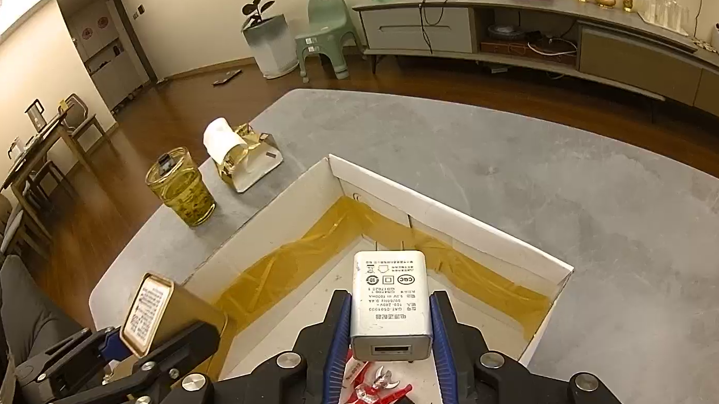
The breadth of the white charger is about 0.028 metres.
